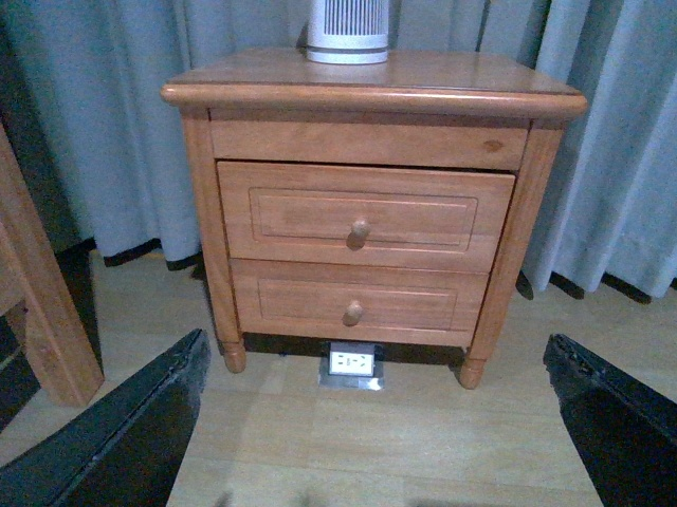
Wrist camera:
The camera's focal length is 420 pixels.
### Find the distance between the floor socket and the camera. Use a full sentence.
The floor socket has a depth from the camera of 0.761m.

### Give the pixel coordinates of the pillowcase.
I can't find the pillowcase in this picture.

